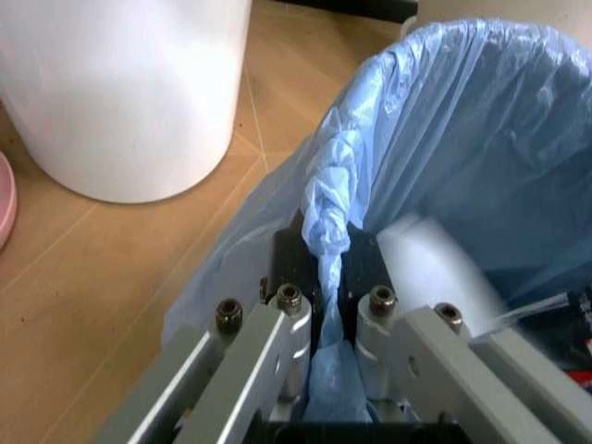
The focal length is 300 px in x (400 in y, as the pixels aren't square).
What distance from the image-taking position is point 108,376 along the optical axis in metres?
0.366

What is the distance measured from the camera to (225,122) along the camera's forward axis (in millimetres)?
500

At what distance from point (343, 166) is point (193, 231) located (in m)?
0.418

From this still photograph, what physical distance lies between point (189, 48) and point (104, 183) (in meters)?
0.206

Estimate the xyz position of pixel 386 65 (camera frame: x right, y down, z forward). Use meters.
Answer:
(0.040, -0.052, 0.131)

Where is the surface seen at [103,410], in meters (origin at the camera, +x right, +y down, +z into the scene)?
(-0.226, 0.164, 0.351)

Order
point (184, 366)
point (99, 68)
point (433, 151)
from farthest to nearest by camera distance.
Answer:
point (99, 68), point (433, 151), point (184, 366)

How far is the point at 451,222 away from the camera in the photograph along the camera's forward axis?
8.26 inches

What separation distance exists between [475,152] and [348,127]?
0.387ft

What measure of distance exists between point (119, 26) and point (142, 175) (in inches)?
6.68

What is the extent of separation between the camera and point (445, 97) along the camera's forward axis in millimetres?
161

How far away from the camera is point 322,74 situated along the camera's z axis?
2.524ft

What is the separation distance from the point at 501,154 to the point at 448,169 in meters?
0.030

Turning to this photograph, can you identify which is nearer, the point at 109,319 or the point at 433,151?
the point at 433,151

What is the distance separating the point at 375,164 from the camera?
17.0 cm

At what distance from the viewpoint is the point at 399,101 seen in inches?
5.87

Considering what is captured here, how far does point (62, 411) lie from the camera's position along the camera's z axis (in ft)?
1.114

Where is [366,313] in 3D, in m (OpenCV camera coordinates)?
(0.021, 0.019, 0.088)

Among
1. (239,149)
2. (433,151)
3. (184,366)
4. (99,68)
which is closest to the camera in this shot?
(184,366)

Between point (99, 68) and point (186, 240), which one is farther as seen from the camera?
point (186, 240)

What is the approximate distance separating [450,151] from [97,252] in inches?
17.77

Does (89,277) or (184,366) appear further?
(89,277)

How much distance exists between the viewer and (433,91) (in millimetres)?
157
